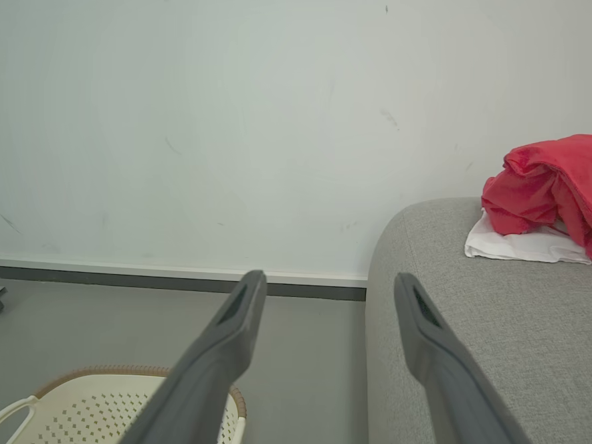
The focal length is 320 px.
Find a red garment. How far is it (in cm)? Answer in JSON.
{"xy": [576, 187], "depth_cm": 27.3}
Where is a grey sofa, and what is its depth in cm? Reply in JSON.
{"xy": [576, 355], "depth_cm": 23.3}
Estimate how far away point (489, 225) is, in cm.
38.7
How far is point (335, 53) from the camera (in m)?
0.535
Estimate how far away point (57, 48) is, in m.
0.557
